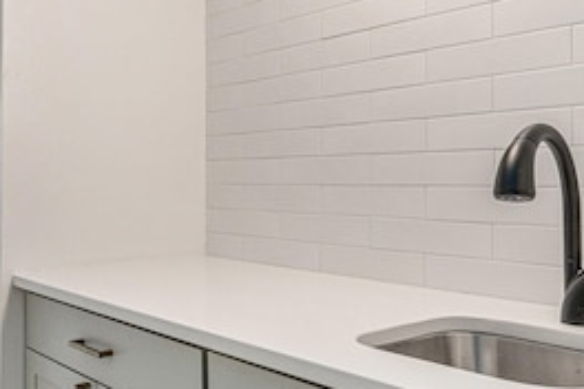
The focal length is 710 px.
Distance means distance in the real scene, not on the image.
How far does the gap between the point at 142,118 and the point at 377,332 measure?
1.13 meters

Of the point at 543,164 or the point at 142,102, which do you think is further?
the point at 142,102

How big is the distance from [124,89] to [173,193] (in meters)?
0.37

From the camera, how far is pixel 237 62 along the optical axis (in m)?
2.21

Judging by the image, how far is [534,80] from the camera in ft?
5.22

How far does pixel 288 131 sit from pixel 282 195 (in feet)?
0.61

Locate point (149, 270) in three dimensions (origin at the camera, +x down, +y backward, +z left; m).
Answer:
(0.21, -1.90, 0.39)

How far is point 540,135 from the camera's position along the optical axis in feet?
4.44

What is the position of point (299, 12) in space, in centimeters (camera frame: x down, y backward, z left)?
(-51, -203, -1)

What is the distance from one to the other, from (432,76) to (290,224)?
22.6 inches

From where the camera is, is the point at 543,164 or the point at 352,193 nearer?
the point at 543,164

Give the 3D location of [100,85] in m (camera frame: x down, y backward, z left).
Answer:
(-0.32, -2.00, 0.56)

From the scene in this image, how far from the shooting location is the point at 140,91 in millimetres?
2117

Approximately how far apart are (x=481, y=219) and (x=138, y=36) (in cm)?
111

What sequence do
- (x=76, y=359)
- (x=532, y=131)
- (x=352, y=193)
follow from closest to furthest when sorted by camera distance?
(x=532, y=131) < (x=76, y=359) < (x=352, y=193)

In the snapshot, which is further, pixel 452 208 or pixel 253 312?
pixel 452 208

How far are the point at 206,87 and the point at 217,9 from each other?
247 millimetres

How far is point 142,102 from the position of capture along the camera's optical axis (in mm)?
2124

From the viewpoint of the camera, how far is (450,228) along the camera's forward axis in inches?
68.0

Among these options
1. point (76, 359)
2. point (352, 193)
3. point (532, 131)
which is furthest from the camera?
point (352, 193)

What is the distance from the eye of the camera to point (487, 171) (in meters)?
1.67

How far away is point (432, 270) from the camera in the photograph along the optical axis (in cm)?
176

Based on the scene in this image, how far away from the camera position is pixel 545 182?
1579 millimetres
